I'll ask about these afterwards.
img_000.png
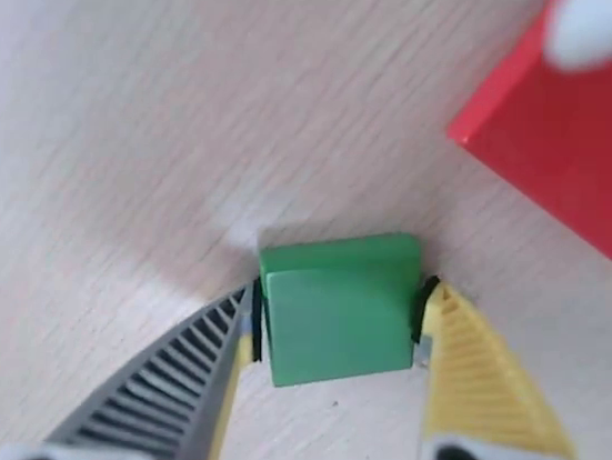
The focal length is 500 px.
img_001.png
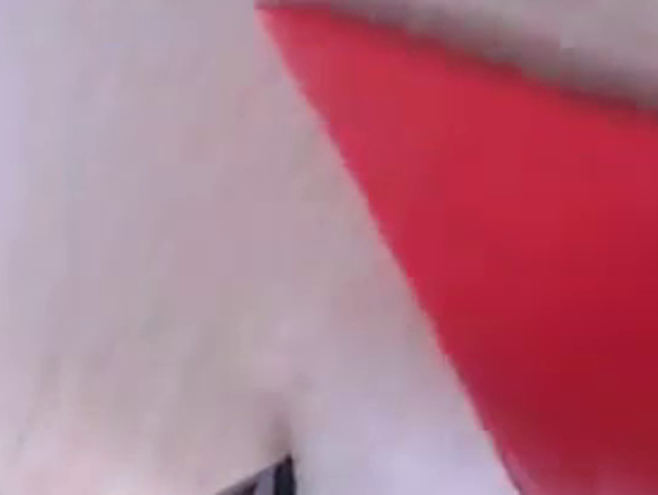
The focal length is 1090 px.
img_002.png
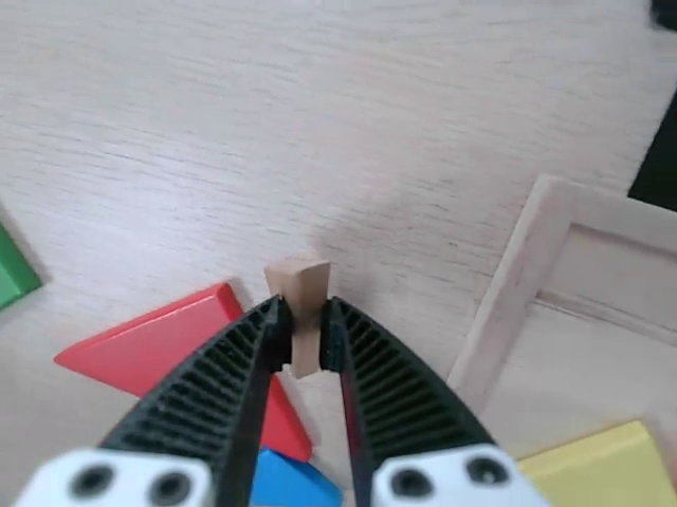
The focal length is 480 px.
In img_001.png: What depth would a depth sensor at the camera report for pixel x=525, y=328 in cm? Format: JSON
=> {"result_cm": 10.9}
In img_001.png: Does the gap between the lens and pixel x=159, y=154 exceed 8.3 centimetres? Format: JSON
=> {"result": true}
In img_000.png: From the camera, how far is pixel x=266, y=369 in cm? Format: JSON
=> {"result_cm": 14.7}
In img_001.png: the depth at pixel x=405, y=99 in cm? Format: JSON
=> {"result_cm": 10.4}
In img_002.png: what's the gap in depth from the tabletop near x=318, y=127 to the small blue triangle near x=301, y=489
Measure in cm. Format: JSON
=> {"result_cm": 2.7}
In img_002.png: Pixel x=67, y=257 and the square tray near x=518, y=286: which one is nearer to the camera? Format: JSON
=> {"result": "square tray near x=518, y=286"}
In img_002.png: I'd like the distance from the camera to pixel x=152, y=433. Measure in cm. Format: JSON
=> {"result_cm": 8.5}
